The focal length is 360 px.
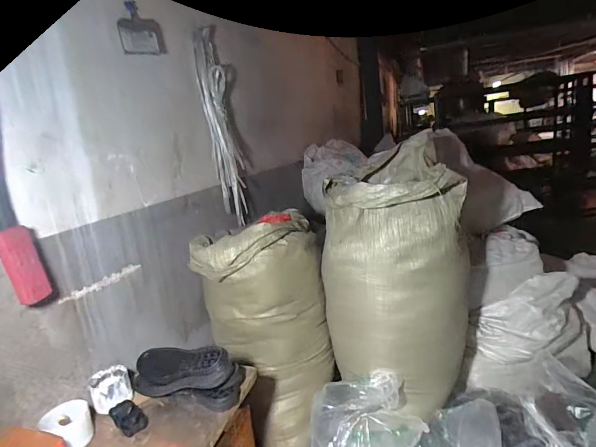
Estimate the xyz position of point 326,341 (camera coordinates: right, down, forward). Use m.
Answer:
(0.104, 0.437, 1.332)

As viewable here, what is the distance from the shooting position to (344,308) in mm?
1254

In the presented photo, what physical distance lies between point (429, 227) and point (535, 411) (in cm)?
64.8

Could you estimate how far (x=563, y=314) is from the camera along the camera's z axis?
4.643 ft

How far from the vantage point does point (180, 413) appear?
85.8cm

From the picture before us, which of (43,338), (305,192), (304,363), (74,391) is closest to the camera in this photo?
(43,338)

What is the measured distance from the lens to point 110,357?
0.975 metres

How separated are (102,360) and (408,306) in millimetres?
880

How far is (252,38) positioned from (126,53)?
99.8 cm

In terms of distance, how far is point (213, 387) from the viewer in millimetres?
868

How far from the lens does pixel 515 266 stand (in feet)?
4.951

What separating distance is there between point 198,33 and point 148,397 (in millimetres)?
1191

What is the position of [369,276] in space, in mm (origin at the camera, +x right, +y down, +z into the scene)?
(222, 164, 1116)

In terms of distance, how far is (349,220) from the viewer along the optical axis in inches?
43.65

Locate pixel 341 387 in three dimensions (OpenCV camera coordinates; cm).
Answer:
(15.0, 56.2, 123.3)

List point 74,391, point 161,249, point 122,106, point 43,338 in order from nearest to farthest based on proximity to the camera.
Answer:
point 43,338
point 74,391
point 122,106
point 161,249

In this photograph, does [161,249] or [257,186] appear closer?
[161,249]

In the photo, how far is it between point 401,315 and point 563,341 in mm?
764

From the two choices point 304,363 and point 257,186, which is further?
point 257,186

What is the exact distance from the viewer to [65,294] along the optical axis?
0.828 meters

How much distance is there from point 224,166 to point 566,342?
4.899 ft

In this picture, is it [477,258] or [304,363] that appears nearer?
[304,363]

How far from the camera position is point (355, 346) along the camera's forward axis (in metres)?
1.249
